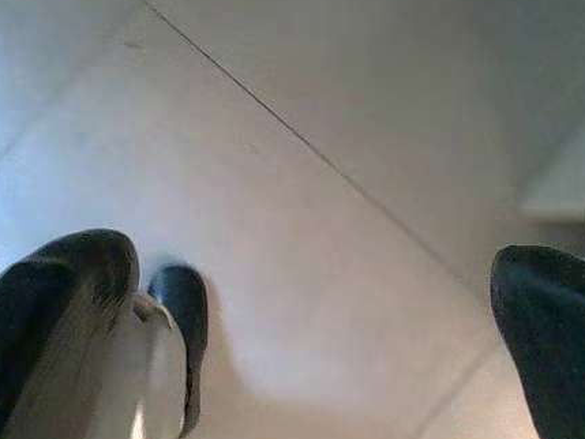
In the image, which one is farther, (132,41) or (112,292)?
(132,41)

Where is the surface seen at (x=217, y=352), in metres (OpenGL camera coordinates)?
(-0.086, -0.152, -0.631)

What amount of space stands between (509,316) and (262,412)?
23.05 inches

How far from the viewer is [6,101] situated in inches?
24.07

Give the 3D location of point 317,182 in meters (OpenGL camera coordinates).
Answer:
(0.028, 0.043, -0.628)

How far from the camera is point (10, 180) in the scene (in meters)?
0.615

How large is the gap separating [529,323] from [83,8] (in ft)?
2.101

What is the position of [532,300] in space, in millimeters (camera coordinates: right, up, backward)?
(36, -12, -85)

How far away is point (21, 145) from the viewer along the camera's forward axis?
614 mm

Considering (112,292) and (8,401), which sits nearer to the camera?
(8,401)

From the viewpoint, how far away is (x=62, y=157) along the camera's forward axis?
2.026ft

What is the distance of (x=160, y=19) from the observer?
2.014ft

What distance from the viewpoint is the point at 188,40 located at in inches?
24.25

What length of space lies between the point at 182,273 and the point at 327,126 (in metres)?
0.234

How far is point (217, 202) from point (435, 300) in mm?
273

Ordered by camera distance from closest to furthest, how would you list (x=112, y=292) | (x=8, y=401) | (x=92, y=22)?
(x=8, y=401)
(x=112, y=292)
(x=92, y=22)

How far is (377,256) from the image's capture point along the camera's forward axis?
63.3 cm

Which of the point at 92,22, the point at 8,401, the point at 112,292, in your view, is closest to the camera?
the point at 8,401

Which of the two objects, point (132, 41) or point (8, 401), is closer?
point (8, 401)

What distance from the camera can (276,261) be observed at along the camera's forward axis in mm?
630

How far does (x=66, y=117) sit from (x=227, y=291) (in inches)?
10.55

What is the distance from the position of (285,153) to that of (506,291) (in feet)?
1.777

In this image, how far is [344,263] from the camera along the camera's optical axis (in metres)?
0.632
